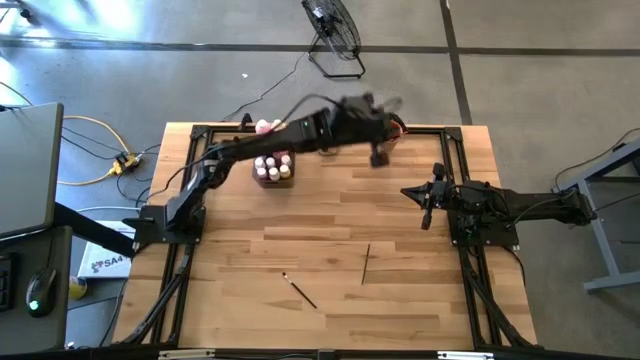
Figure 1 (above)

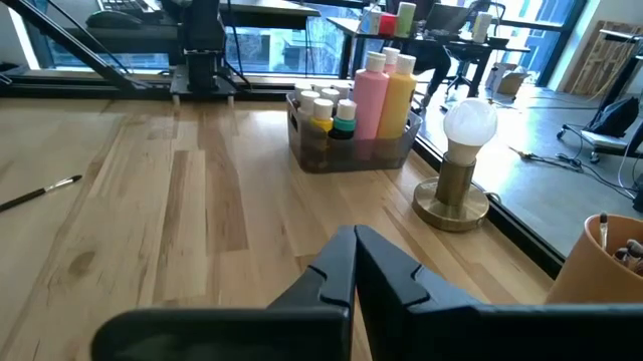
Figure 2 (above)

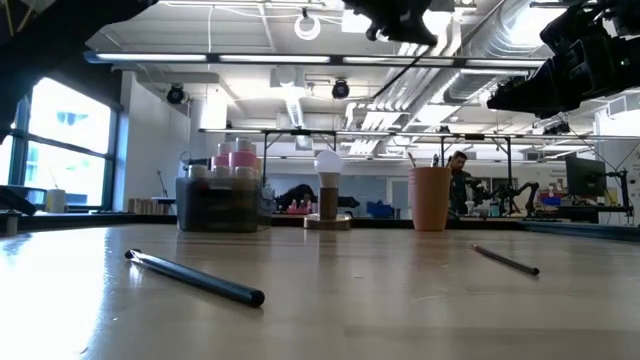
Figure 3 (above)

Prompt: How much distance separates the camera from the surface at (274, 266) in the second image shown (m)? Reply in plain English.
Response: Close to 0.33 metres.

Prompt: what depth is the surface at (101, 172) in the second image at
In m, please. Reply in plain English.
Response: Close to 0.43 metres.

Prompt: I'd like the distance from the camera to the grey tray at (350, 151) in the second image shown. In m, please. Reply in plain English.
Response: Depth: 0.49 metres.

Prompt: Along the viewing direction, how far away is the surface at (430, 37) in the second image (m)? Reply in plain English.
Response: It's about 2.38 metres away.

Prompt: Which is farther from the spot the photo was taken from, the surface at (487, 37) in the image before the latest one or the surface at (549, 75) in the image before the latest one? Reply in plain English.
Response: The surface at (549, 75) in the image before the latest one, I'd say.

